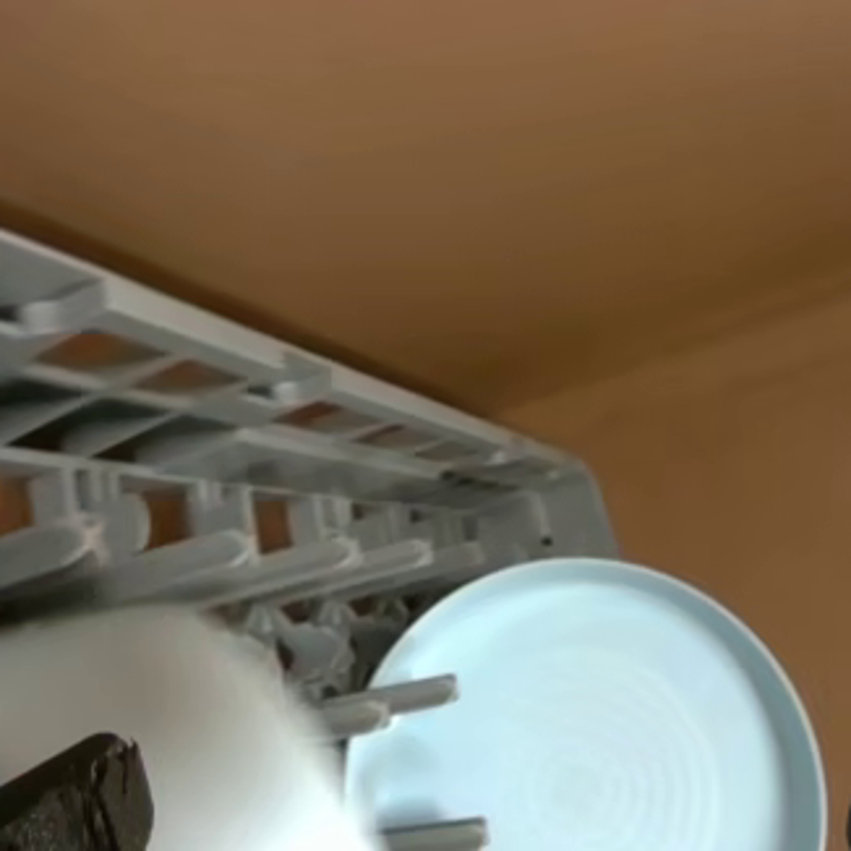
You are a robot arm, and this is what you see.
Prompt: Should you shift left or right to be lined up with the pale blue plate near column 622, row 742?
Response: right

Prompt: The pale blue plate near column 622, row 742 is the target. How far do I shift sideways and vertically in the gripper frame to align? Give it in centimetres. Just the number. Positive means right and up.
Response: [5.3, -17.4]

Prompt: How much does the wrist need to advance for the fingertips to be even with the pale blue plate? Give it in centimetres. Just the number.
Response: 19.6

